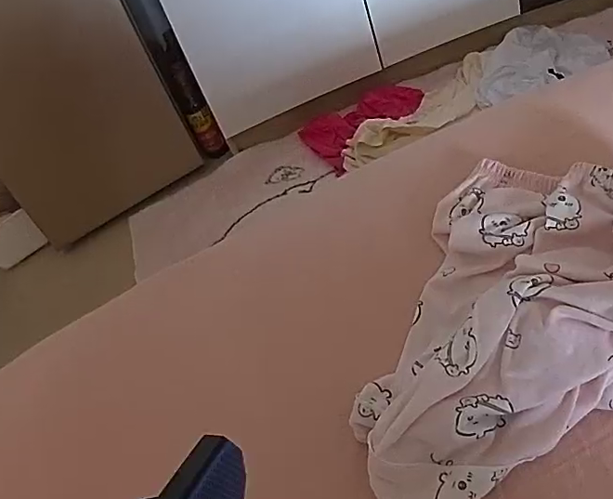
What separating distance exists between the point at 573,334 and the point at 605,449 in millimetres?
72

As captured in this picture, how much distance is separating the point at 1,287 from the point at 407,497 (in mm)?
1573

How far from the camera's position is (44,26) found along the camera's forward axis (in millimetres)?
1095

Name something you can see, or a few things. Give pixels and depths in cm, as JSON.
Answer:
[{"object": "fridge", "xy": [22, 41], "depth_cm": 109.7}]

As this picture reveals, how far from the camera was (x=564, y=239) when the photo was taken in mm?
343

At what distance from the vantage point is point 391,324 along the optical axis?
39.2cm

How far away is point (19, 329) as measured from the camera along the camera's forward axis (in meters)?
1.370

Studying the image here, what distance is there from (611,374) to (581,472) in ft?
0.197

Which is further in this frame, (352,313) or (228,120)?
(228,120)

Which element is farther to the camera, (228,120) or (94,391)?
(228,120)

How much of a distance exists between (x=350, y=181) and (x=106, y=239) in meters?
1.116

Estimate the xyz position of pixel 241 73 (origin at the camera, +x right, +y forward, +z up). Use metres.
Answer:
(-0.173, 1.365, 0.432)

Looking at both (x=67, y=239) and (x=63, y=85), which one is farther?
(x=67, y=239)

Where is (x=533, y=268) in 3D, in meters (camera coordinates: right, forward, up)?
(0.138, 0.327, -0.011)

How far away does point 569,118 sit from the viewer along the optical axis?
472 millimetres

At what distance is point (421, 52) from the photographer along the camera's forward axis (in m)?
1.449

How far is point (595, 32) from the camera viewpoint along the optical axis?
1403 millimetres

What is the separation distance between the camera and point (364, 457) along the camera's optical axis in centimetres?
33.8
